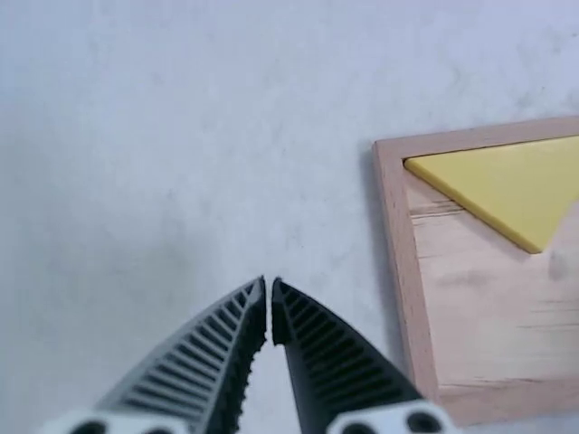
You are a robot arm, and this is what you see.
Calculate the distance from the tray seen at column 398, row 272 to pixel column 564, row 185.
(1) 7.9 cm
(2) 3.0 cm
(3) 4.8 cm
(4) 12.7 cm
(1) 7.9 cm
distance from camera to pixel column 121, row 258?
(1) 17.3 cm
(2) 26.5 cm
(1) 17.3 cm
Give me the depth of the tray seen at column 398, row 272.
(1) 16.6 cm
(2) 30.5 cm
(1) 16.6 cm
